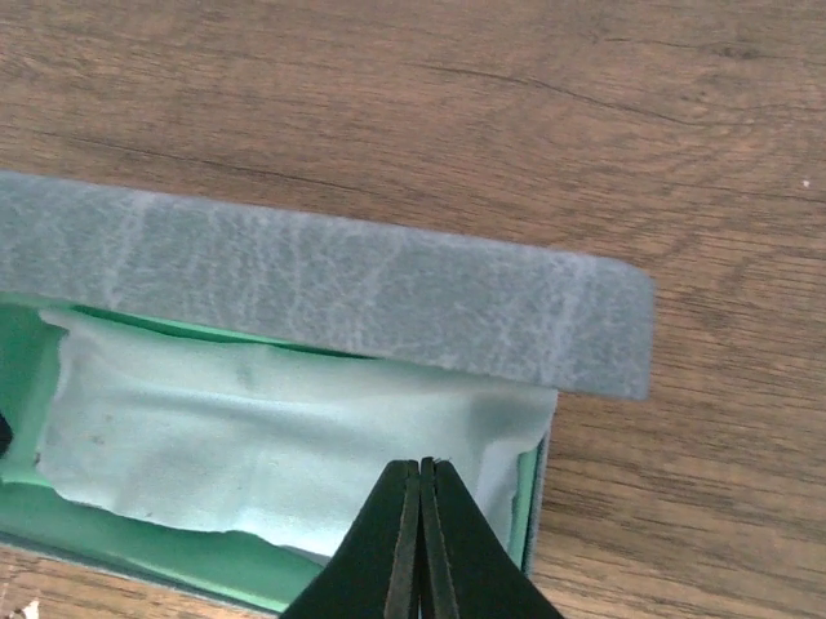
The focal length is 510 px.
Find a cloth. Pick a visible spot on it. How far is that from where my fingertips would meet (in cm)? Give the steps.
Where the fingertips would meet: at (418, 491), depth: about 9.5 cm
Cloth: at (267, 441), depth: about 13.3 cm
Forward = object depth - fingertip depth = 13.3 - 9.5 = 3.8 cm
Right of the fingertips: about -3.9 cm
Down from the fingertips: about 0.1 cm
Distance = sqrt(forward^2 + right^2 + down^2) = sqrt(3.8^2 + (-3.9)^2 + 0.1^2) = 5.4 cm
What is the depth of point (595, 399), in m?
0.135
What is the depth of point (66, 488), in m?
0.140
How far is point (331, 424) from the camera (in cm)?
13.0
